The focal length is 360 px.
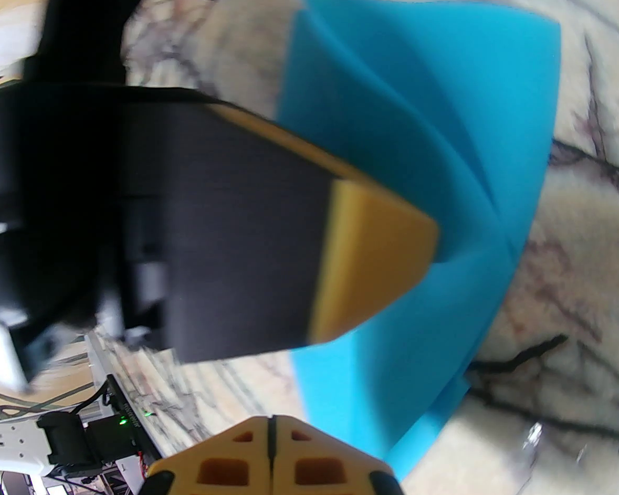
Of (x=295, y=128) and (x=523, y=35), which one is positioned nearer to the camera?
(x=523, y=35)

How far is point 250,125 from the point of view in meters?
0.06

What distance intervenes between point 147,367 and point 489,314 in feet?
0.99

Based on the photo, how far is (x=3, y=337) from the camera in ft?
0.15

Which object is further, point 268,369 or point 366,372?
point 268,369

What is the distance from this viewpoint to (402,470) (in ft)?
0.34

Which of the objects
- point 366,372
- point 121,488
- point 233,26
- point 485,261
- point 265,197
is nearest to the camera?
point 265,197

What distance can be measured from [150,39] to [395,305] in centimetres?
25.2

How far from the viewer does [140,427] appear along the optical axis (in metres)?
0.36

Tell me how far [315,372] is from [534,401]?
84mm

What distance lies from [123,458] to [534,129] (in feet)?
1.63

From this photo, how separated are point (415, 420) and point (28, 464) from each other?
0.40m

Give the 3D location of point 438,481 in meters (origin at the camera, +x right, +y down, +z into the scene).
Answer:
(0.047, 0.080, 0.094)

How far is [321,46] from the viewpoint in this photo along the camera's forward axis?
0.357 feet

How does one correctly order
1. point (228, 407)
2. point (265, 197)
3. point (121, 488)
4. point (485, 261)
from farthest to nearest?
1. point (121, 488)
2. point (228, 407)
3. point (485, 261)
4. point (265, 197)

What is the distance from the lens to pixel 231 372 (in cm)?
17.7

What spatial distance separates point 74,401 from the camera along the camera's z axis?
0.62 m

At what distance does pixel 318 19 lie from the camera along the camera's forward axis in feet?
0.35

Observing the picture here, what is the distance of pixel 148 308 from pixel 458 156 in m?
0.09

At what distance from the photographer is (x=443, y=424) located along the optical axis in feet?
0.31

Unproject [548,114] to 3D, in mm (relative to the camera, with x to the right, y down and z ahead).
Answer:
(59, -32, 64)

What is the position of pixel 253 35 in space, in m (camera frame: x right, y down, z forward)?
(-0.022, -0.093, 0.132)

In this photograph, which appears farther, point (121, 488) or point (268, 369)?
point (121, 488)
